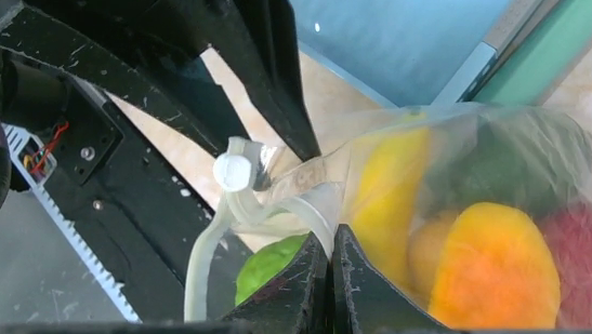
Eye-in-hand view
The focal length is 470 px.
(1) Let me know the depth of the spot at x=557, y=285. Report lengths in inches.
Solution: 9.0 in.
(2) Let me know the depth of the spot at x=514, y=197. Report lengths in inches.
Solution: 9.9 in.
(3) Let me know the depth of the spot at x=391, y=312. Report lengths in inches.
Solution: 3.1 in.
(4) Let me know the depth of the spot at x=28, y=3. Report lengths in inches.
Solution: 6.1 in.
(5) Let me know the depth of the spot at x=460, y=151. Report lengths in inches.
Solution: 9.9 in.
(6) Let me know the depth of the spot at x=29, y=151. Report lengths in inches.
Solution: 21.2 in.
